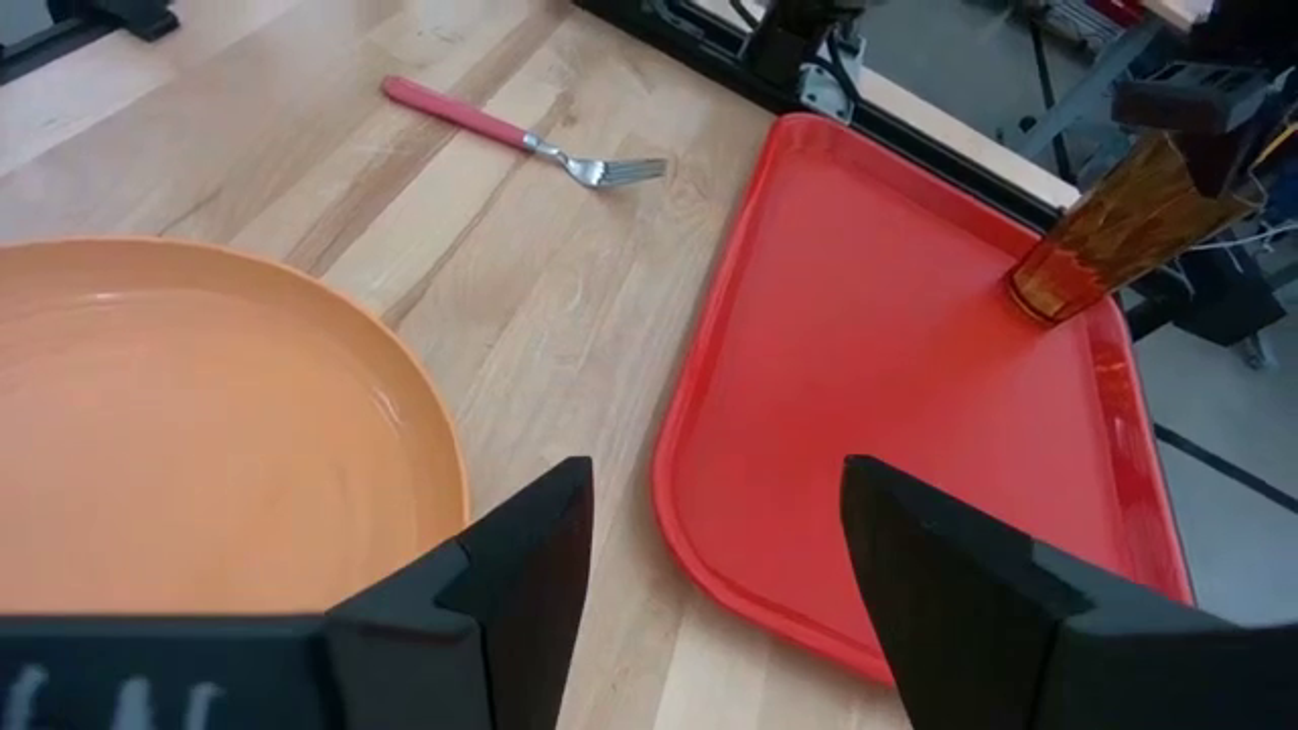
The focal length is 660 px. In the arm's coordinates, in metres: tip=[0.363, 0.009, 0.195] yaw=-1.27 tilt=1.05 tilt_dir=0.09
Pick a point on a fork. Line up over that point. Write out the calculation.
Fork: at (516, 132)
Going straight down, the gripper lands at: (505, 702)
Error right in the image ≈ -0.044 m
Error up in the image ≈ 0.333 m
Image right, in the arm's axes = (cos(yaw), sin(yaw)) = (cos(-1.27), sin(-1.27)) = (0.296, -0.955)
Image up, in the arm's axes = (-sin(yaw), cos(yaw)) = (0.955, 0.296)
Move = error right · image right + error up · image up = -0.044 · (0.296, -0.955) + 0.333 · (0.955, 0.296) = (0.305, 0.141) m
Goal = tip + move = (0.363, 0.009) + (0.305, 0.141) = (0.668, 0.150) m
Distance to move = √(0.305² + 0.141²) = 0.336 m
Lined up to begin with (within 0.02 m)? 0.336 ≥ 0.02, so no
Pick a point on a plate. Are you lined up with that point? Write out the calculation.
Plate: at (183, 447)
Going straight down, the gripper lands at: (505, 702)
Error right in the image ≈ -0.143 m
Error up in the image ≈ 0.082 m
Image right, in the arm's axes = (cos(yaw), sin(yaw)) = (cos(-1.27), sin(-1.27)) = (0.296, -0.955)
Image up, in the arm's axes = (-sin(yaw), cos(yaw)) = (0.955, 0.296)
Move = error right · image right + error up · image up = -0.143 · (0.296, -0.955) + 0.082 · (0.955, 0.296) = (0.036, 0.161) m
Goal = tip + move = (0.363, 0.009) + (0.036, 0.161) = (0.399, 0.170) m
Distance to move = √(0.036² + 0.161²) = 0.165 m
Lined up (within 0.02 m)? 0.165 ≥ 0.02, so no
